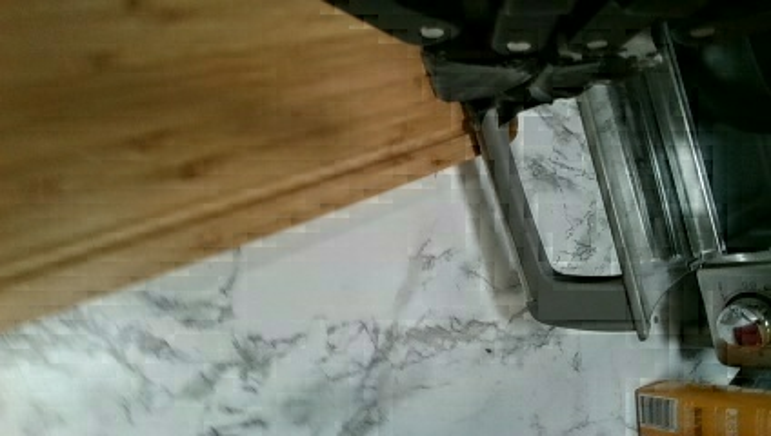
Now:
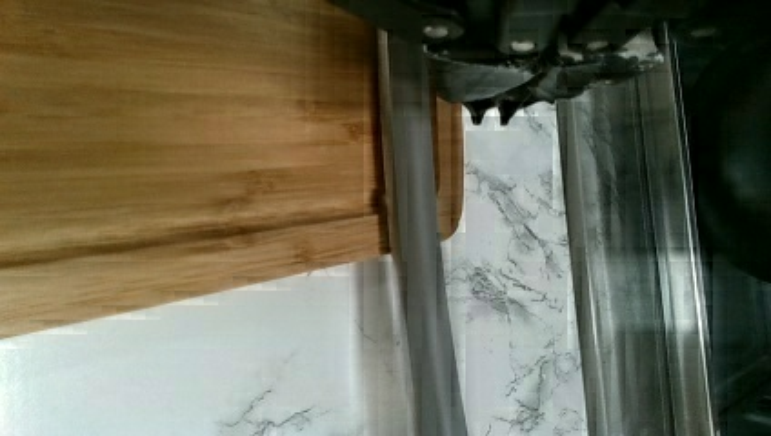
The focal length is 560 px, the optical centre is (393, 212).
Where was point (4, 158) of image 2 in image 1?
[304, 135]
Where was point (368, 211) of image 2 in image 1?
[462, 133]
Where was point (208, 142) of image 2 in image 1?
[379, 110]
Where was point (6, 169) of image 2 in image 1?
[306, 140]
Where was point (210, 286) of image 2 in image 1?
[396, 183]
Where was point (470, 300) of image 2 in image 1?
[532, 180]
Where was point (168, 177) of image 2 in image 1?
[366, 131]
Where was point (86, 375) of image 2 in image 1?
[347, 236]
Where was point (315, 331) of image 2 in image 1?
[445, 207]
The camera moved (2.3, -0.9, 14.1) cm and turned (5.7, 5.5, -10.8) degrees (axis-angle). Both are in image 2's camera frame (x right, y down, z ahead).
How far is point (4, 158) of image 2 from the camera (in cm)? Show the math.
Same point in image 1: (304, 135)
Lens distortion: small
Corrected for the turn = (304, 135) rotated by (-5.7, -5.5, 10.8) degrees = (260, 170)
Shift in x = 260 - 4 = 256 px
Pixels from centre = 260 - 393 = -133 px
Depth = (focal length * move right - pixels from centre * move ahead) / shift = (560 * 2.3 - (-133) * 14.1) / 256 = (1288 - (-1875.3)) / 256 = 3163.3 / 256 = 12.4 cm
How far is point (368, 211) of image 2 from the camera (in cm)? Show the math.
Same point in image 1: (462, 133)
Lens distortion: small
Corrected for the turn = (462, 133) rotated by (-5.7, -5.5, 10.8) degrees = (416, 198)
Shift in x = 416 - 368 = 48 px
Pixels from centre = 416 - 393 = 23 px
Depth = (focal length * move right - pixels from centre * move ahead) / shift = (560 * 2.3 - 23 * 14.1) / 48 = (1288 - 324.3) / 48 = 963.7 / 48 = 20.1 cm
